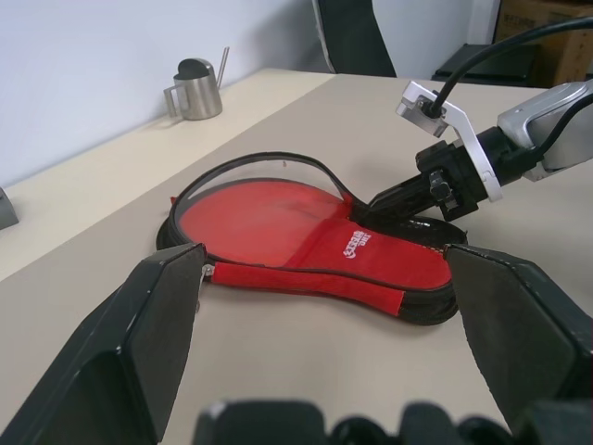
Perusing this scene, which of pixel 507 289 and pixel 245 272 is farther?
pixel 245 272

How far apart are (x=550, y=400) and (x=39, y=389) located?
0.084m

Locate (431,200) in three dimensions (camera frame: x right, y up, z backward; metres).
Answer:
(0.115, 0.022, -0.313)

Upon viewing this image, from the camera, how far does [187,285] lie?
8.8 cm

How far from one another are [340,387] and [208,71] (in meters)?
0.659

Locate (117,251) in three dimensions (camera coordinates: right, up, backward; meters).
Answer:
(-0.182, -0.026, -0.367)

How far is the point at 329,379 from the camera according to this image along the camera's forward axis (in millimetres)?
230

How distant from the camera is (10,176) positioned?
0.550m

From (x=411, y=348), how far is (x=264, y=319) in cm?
10.6

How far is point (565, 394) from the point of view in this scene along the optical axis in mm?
60

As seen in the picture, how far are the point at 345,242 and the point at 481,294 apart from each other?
0.243m

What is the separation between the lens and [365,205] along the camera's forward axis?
35.0 cm

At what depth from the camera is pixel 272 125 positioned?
1.979ft

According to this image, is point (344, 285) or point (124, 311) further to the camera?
point (344, 285)

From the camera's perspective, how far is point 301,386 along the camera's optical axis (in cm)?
22.8

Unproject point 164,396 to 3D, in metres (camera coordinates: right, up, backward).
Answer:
(-0.026, -0.033, -0.071)

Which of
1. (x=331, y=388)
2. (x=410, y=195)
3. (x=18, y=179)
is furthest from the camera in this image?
(x=18, y=179)

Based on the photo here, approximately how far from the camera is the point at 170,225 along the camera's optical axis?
0.365m

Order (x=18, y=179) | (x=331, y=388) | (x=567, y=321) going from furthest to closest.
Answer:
(x=18, y=179)
(x=331, y=388)
(x=567, y=321)

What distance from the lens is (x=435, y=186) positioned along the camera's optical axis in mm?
286

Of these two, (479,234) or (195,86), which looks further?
(195,86)

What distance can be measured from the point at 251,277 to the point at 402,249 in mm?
129

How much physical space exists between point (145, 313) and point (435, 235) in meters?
0.294
